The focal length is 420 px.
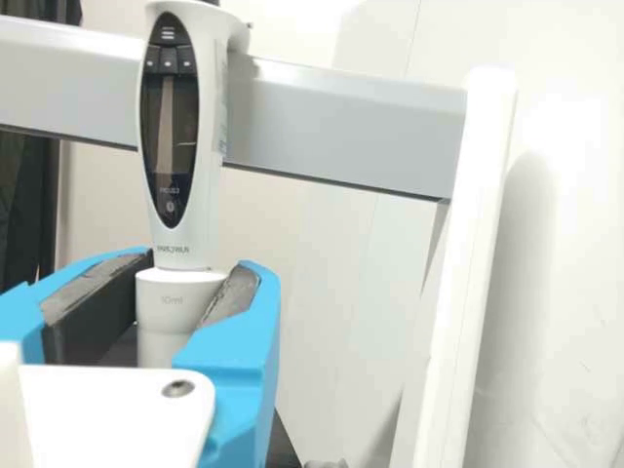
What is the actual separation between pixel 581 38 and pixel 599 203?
0.256 ft

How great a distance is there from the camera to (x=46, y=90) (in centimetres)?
19.9

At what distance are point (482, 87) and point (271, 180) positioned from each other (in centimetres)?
77.0

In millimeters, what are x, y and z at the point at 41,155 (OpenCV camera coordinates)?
(-620, -177, 972)

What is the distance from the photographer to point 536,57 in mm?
220

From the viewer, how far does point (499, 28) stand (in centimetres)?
24.4

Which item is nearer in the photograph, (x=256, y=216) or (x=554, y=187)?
(x=554, y=187)

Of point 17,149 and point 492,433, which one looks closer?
point 492,433

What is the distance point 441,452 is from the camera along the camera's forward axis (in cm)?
18.1

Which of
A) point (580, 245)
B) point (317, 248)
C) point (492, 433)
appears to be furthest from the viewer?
point (317, 248)

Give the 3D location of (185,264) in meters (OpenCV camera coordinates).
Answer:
(-0.037, 0.009, 0.120)

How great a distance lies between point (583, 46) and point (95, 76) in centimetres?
22.4

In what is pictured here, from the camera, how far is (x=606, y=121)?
0.185 metres

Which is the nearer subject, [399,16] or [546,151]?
[546,151]

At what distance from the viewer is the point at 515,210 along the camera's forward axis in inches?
8.85

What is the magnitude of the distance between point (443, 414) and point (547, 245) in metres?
0.095

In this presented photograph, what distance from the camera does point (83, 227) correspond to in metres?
1.030

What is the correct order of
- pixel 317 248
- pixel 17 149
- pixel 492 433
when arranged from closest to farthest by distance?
pixel 492 433, pixel 317 248, pixel 17 149

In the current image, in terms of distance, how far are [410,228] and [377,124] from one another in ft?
0.380

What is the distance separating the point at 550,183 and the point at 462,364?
9.8 centimetres

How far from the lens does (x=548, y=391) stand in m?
0.200

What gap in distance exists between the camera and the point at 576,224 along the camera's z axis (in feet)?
0.637

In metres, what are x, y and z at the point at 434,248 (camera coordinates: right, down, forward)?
(0.058, 0.007, 0.210)
